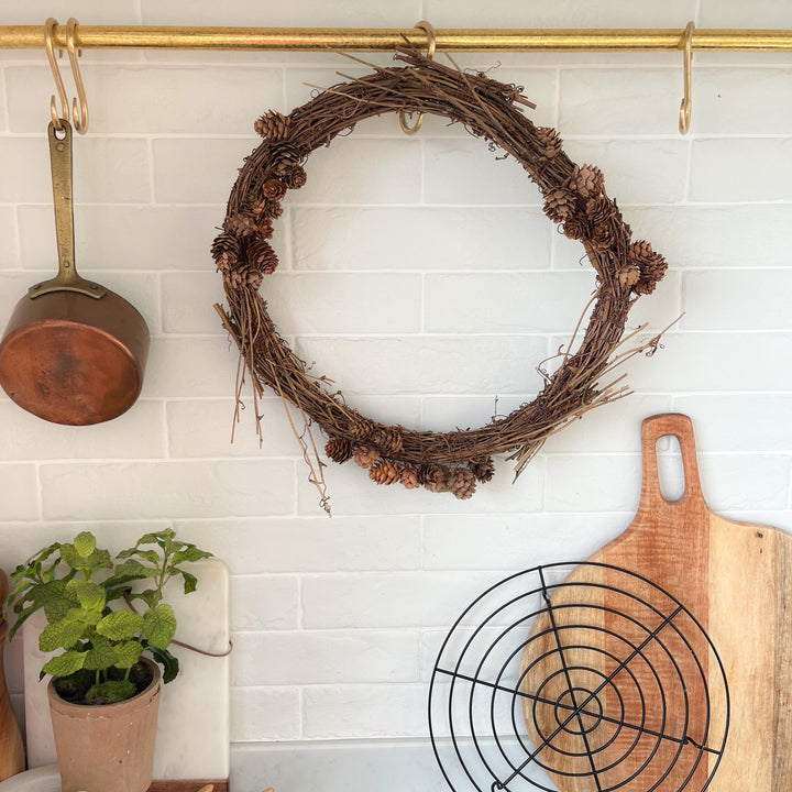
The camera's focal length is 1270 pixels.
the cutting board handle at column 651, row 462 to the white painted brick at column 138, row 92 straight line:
60 cm
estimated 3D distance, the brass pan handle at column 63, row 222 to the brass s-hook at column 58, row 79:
12 cm
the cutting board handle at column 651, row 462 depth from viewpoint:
125 cm
